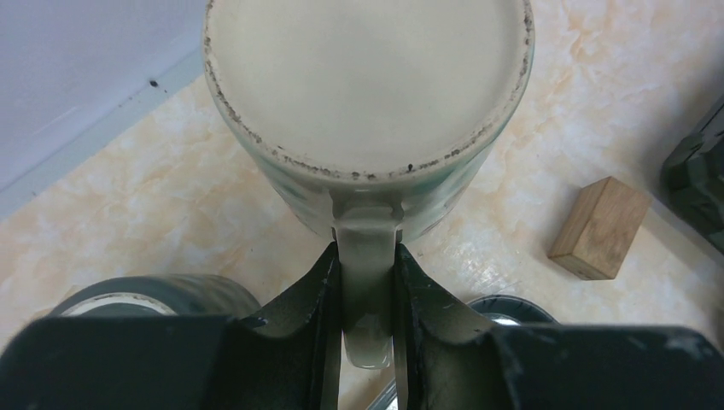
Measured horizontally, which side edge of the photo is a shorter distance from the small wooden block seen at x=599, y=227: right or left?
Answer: right
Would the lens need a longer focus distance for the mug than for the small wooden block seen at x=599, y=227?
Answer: no
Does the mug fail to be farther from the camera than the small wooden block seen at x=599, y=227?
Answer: yes
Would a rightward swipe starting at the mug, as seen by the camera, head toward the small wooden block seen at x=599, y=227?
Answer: yes
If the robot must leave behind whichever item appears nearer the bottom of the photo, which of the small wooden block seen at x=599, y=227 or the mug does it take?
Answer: the mug
